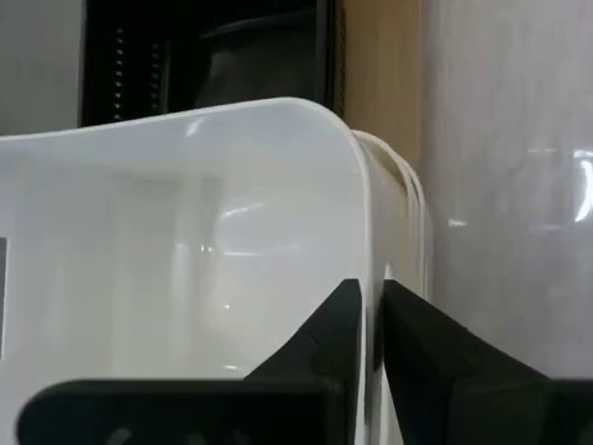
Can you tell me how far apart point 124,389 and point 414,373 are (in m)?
0.052

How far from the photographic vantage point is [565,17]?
269 mm

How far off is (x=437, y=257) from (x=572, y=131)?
0.131 meters

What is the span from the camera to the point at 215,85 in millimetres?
353

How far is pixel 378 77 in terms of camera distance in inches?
11.22

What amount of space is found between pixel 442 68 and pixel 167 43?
23.8 cm

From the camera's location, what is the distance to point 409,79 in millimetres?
276

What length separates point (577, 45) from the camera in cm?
26.5

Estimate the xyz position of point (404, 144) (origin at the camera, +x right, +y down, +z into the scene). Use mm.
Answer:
(76, -55, 275)

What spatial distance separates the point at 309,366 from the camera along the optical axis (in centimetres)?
6.1

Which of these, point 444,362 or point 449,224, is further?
point 449,224

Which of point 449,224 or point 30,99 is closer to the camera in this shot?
point 449,224

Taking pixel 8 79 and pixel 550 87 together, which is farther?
pixel 8 79

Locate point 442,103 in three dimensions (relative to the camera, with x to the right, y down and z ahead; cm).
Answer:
(11.5, -9.4, 30.6)

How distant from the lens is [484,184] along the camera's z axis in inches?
11.44

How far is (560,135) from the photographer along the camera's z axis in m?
0.268

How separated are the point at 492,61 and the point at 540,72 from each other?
0.035m
